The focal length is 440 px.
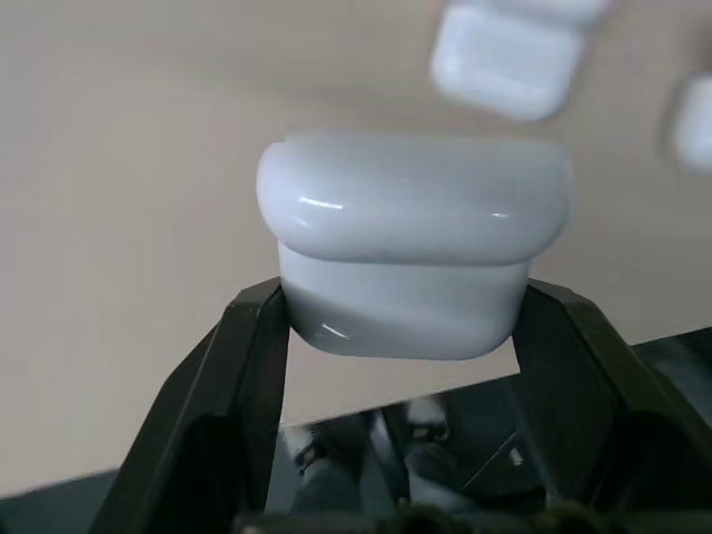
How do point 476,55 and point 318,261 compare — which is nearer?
point 318,261

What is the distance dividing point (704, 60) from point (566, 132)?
48 millimetres

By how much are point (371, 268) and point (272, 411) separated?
0.102 ft

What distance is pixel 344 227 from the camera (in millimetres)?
72

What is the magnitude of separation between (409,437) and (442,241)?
927mm

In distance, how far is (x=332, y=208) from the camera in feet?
0.233

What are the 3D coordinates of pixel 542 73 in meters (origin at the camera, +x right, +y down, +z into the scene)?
(0.056, -0.059, 0.131)

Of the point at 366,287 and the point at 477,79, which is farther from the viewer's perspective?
the point at 477,79

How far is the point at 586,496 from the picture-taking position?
0.218ft

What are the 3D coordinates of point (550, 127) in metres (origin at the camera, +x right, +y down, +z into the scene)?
(0.067, -0.048, 0.149)

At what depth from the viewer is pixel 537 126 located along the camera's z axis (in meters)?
0.149

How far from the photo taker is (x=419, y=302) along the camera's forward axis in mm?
84

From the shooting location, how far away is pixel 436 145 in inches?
2.95

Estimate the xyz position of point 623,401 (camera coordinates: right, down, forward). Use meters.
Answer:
(0.037, 0.019, 0.060)

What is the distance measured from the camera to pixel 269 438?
75 millimetres

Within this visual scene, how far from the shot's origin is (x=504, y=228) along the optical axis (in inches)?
2.75

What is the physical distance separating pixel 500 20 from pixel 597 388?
0.354 ft

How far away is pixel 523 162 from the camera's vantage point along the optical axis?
7.2 centimetres

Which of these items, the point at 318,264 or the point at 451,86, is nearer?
the point at 318,264

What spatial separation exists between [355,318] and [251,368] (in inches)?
1.02
